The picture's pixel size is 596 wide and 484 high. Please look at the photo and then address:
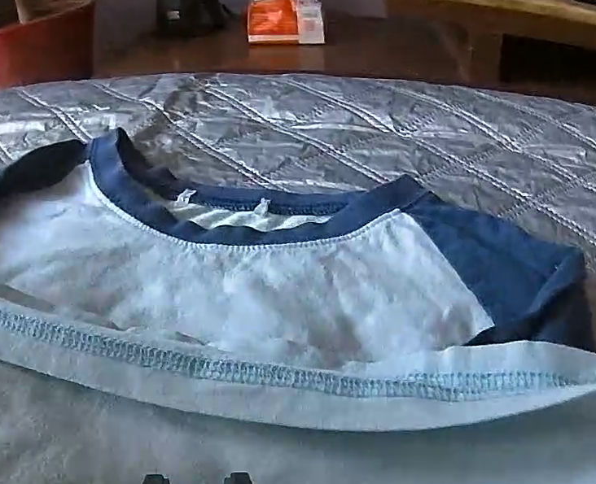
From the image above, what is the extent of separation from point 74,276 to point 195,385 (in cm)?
11.0

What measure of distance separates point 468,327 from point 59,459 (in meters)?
0.15

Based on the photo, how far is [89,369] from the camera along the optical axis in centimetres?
16.5

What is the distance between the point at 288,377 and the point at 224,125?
24.9 centimetres

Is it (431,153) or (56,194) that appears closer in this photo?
(56,194)

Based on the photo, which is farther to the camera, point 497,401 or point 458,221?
point 458,221

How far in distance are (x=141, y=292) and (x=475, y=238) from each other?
0.467ft

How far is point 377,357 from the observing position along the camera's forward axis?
205mm

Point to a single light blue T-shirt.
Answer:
(43, 462)

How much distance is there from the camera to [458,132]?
0.38 metres

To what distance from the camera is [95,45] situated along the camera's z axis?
105.9 centimetres

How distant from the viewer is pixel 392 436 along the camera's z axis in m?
0.15

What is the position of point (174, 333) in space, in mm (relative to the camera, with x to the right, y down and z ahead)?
(-45, 33, 216)

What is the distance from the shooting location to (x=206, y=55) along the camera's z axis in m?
0.98

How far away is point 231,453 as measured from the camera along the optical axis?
0.15m

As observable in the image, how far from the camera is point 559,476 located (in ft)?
0.47

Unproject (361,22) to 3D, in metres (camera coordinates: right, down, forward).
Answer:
(0.133, -0.429, 1.128)

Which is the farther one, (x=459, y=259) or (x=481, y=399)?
(x=459, y=259)

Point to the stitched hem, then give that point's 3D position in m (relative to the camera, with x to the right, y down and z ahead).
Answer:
(206, 372), at (-0.025, 0.036, 0.162)
